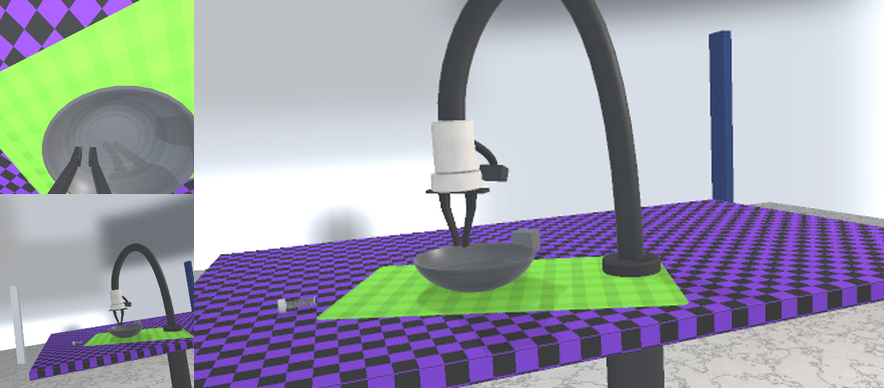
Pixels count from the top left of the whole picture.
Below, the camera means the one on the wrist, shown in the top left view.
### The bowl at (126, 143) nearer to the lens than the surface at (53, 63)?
no

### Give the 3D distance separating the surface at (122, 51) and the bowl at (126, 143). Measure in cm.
13.2 cm

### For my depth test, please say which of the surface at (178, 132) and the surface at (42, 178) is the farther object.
the surface at (42, 178)

